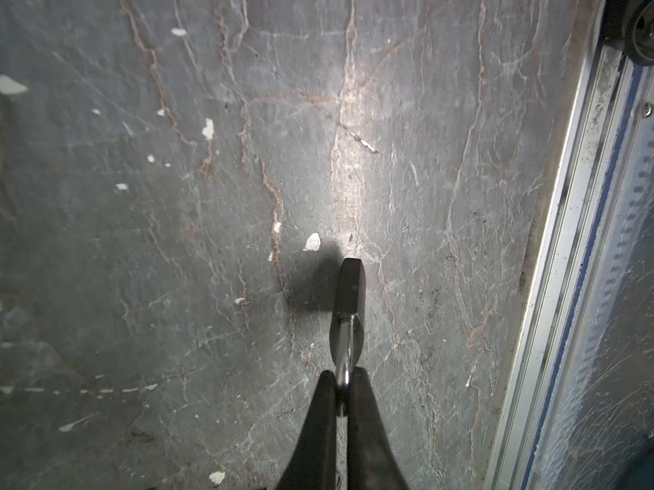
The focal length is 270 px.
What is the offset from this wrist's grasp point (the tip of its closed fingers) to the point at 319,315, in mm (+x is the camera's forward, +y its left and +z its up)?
(35, 8, 16)

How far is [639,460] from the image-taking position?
42.8cm

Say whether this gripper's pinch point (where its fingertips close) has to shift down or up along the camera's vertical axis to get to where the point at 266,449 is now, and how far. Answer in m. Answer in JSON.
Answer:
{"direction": "down", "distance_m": 0.048}

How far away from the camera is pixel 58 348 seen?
9.8 cm

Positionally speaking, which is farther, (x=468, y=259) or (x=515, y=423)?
(x=515, y=423)

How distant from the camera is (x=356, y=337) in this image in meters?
0.097

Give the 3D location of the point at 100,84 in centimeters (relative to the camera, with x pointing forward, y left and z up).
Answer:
(8.2, 6.6, 4.4)

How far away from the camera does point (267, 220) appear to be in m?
0.110

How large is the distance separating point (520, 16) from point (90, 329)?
222 mm

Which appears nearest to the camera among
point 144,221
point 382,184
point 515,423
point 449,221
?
point 144,221

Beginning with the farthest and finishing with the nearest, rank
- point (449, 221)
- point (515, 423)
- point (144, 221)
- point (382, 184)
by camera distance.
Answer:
point (515, 423) > point (449, 221) > point (382, 184) > point (144, 221)

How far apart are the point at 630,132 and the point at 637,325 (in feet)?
0.709

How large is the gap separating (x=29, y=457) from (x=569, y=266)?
313 mm

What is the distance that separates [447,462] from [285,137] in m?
0.246

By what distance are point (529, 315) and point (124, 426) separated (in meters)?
0.247

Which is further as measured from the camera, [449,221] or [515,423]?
[515,423]

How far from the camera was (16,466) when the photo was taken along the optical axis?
0.342ft

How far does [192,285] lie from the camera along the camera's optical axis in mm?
107

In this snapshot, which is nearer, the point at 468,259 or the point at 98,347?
the point at 98,347

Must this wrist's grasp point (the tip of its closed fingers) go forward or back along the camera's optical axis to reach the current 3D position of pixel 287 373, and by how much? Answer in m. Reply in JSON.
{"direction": "forward", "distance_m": 0.038}

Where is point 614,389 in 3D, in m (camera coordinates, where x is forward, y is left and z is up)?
(0.304, -0.331, -0.155)

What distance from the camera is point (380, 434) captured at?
6.8 centimetres

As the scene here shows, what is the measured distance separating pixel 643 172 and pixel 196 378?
33.5 cm

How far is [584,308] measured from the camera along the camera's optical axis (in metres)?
0.226

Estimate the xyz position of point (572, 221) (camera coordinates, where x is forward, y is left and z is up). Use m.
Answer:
(0.190, -0.180, 0.016)

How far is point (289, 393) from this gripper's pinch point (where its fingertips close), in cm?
5.2

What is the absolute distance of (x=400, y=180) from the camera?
12.6cm
